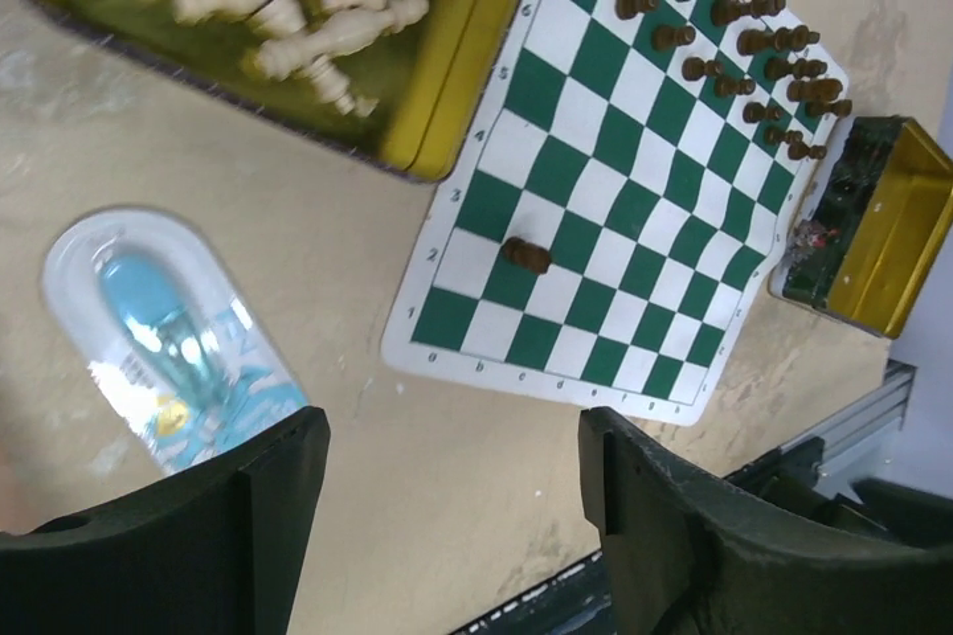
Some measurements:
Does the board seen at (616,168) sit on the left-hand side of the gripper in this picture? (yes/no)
no
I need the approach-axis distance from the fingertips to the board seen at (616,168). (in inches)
approx. 10.0 inches
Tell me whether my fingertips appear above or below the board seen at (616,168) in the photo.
below
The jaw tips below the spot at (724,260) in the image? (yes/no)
yes
